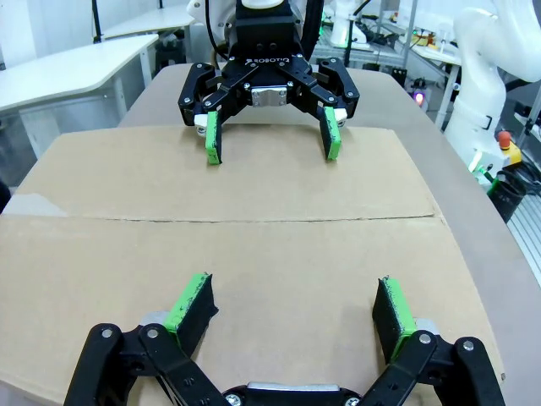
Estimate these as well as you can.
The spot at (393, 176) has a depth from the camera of 0.226 m.
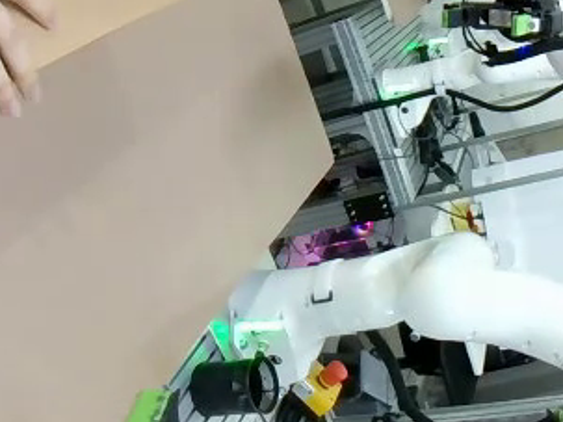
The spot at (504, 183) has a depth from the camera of 1.854 m.
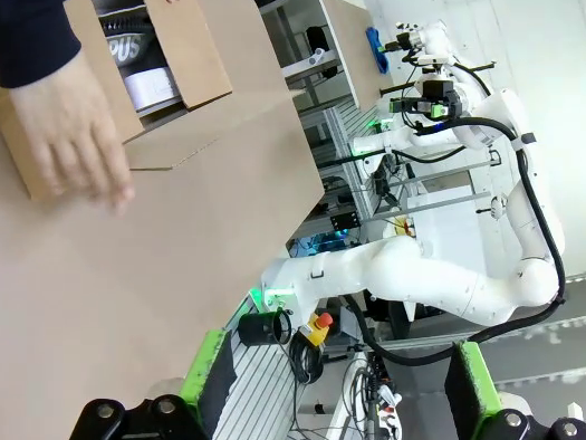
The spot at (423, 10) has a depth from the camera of 2.738 m.
